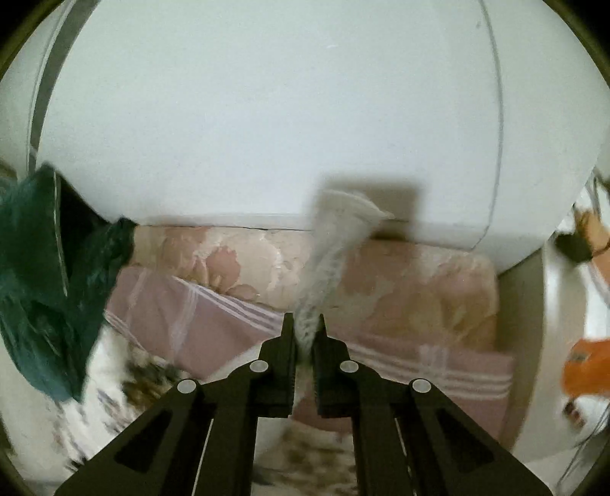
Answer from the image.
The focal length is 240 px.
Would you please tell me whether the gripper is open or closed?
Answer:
Nearly closed, gripping whitish fabric.
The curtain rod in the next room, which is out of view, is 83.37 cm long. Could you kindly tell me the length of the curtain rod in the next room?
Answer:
The curtain rod in the next room is 83.37 cm long.
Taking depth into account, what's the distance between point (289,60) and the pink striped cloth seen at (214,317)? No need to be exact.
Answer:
19 cm
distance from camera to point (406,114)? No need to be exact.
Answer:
11 cm
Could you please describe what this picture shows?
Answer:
A black two-fingered gripper holds a whitish piece of fabric in front of a large white surface, with patterned and dark green fabrics and some orange items around it.
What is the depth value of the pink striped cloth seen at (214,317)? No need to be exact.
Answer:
18 cm
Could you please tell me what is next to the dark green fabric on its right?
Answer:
A pinkish cloth with white stripes is next to the dark green fabric.
